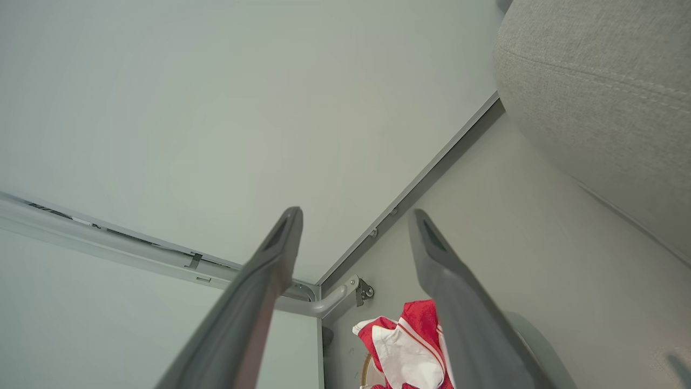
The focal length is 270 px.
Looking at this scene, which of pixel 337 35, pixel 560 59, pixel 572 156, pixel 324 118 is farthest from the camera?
pixel 324 118

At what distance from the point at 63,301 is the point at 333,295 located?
62.2 cm

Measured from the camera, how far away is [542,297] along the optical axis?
0.430 m

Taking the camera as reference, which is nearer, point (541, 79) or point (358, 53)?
point (541, 79)

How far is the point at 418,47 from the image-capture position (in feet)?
1.742

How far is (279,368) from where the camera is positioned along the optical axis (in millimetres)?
665

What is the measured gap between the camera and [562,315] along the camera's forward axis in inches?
15.70

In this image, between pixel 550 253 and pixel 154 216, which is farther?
pixel 154 216

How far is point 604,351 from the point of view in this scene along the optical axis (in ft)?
1.117

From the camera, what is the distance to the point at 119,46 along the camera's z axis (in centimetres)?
46.5

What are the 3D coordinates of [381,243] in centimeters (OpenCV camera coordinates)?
(12.0, 16.1, 85.9)

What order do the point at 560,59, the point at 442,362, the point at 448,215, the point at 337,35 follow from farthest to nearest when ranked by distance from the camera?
the point at 448,215 > the point at 337,35 > the point at 442,362 > the point at 560,59

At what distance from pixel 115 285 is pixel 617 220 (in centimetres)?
97.4

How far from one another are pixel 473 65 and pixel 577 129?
0.413 m

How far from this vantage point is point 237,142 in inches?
23.99

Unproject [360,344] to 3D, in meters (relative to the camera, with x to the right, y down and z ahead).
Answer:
(0.046, 0.427, 0.747)

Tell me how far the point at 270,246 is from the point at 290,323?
0.783 metres

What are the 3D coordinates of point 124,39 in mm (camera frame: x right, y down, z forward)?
(-400, -282, 461)

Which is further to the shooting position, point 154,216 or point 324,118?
point 154,216

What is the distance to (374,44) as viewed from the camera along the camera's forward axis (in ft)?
1.706

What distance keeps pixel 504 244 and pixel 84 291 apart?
2.902 feet

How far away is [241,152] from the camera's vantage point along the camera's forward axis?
623mm

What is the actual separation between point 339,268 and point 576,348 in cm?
74.0
